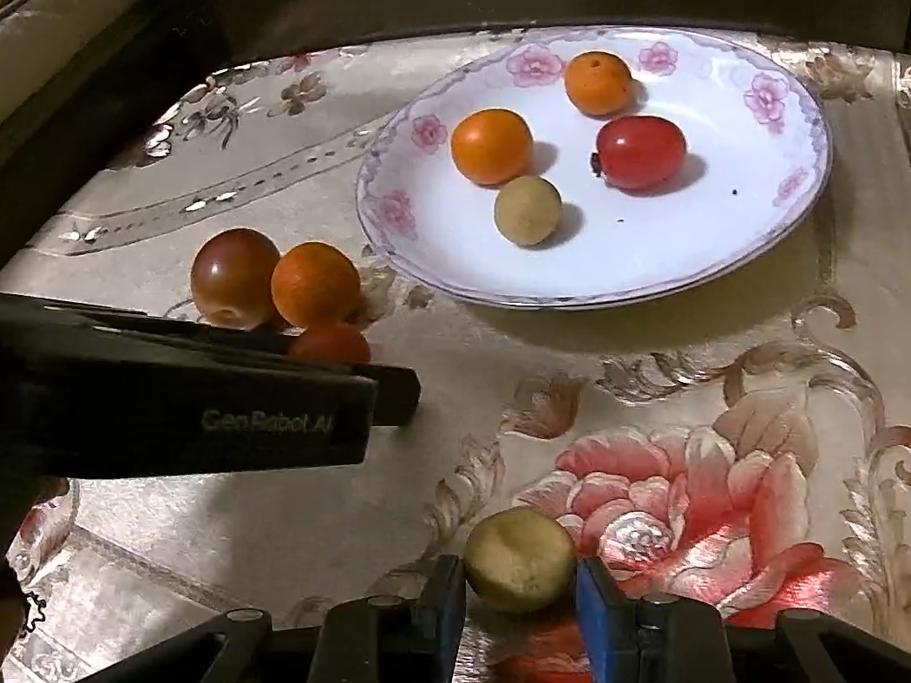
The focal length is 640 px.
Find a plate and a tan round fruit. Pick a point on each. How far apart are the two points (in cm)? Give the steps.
Plate: pixel (756, 167), depth ≈ 22.5 cm
Tan round fruit: pixel (521, 558), depth ≈ 14.0 cm
Difference in the image plane ≈ 15.7 cm
Depth difference = 22.5 − 14.0 = 8.5 cm
Total distance = √(difference in the image plane² + depth difference²) = √(15.7² + 8.5²) = 17.9 cm
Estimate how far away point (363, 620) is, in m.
0.092
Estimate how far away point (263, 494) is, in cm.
20.7
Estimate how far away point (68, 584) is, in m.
0.200
